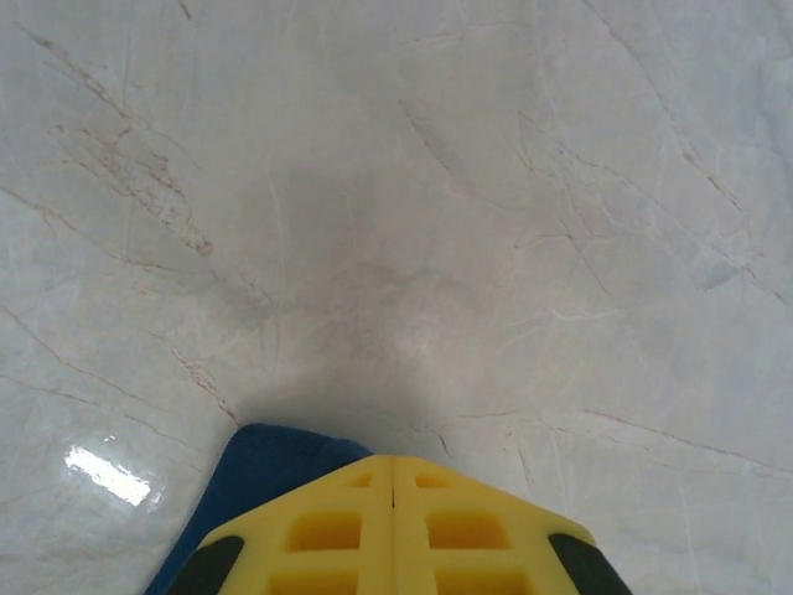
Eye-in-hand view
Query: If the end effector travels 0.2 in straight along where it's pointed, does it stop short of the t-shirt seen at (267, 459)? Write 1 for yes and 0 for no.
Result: 1
